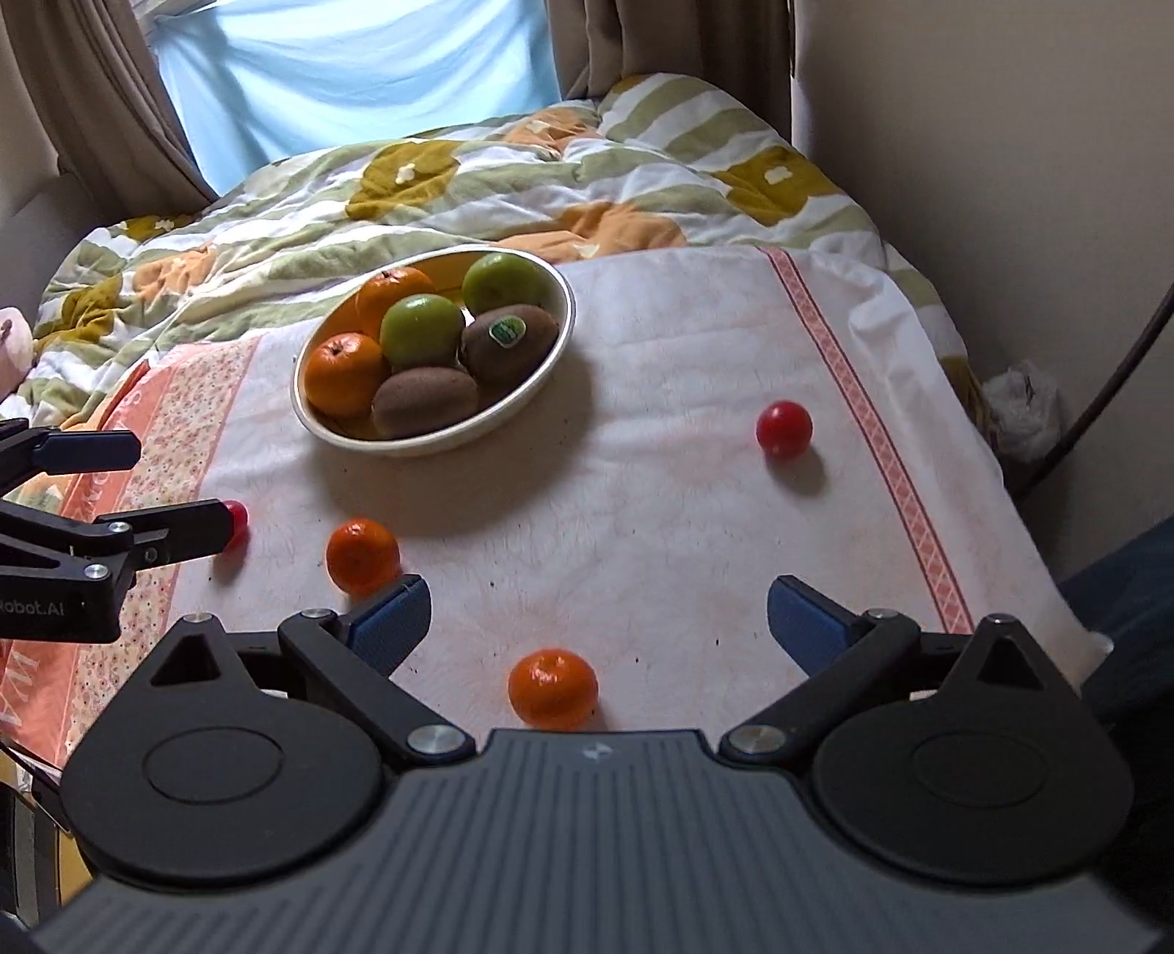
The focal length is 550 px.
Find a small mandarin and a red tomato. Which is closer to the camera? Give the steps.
Small mandarin: pixel (364, 555), depth ≈ 25.0 cm
Red tomato: pixel (785, 430), depth ≈ 28.1 cm
Depths: 25.0 < 28.1
Closer: small mandarin
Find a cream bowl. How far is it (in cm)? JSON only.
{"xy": [547, 370], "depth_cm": 30.5}
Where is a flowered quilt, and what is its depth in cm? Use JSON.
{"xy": [513, 169], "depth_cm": 84.0}
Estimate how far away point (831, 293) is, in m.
0.371
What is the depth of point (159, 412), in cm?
39.0
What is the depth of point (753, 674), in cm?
22.5
